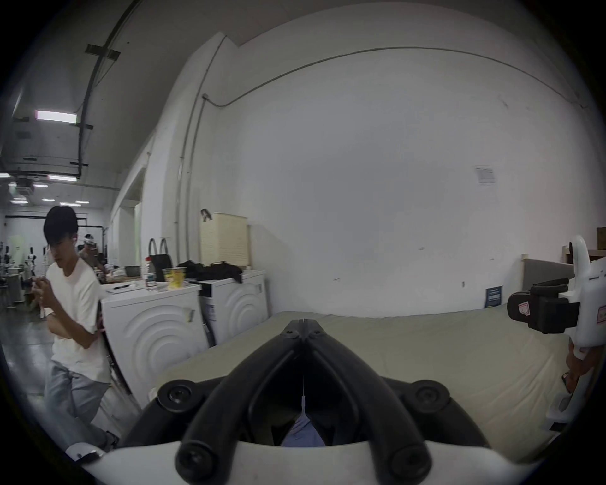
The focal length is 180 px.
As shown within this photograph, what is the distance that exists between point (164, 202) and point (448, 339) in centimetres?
243.9

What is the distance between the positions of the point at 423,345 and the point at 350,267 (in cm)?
75.9

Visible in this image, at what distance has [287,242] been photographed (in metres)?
1.523

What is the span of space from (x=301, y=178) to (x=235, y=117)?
1.452 m

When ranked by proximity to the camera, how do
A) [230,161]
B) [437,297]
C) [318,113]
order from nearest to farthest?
[437,297], [318,113], [230,161]

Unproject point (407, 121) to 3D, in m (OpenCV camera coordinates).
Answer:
(0.850, -0.987, 1.073)

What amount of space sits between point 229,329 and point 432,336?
1.218 m

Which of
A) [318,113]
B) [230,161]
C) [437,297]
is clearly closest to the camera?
[437,297]

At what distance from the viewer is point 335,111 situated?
132.8 centimetres

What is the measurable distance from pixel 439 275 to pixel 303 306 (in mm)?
1100

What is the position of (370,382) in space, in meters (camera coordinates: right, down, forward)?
(0.023, 0.048, 0.047)

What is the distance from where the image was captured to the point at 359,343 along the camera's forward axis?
79.8 cm

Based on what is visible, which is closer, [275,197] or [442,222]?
[442,222]

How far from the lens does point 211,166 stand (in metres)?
1.976

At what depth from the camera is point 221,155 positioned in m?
1.922

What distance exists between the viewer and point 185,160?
162.2 cm

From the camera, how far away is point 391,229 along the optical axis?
1171 millimetres

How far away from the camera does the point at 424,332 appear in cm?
75.8

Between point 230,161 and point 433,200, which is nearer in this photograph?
point 433,200

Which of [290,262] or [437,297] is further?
[290,262]

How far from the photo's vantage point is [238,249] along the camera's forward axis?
1.489 meters

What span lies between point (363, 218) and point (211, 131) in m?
2.256

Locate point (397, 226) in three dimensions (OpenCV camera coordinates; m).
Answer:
(0.666, -0.120, 1.153)
